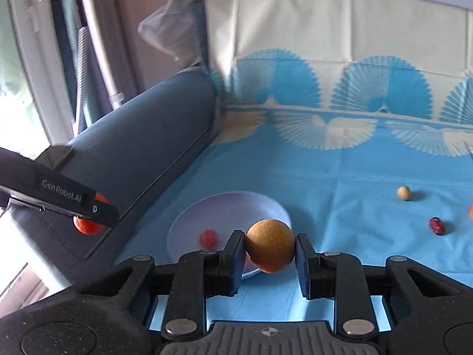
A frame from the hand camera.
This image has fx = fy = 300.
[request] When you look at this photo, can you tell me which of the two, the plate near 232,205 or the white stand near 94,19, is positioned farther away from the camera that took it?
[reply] The white stand
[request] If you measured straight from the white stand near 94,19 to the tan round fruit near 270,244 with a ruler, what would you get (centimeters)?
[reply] Approx. 96.1cm
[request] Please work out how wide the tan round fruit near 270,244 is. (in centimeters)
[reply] Approx. 2.1cm
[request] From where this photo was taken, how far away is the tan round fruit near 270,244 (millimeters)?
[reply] Approx. 123mm
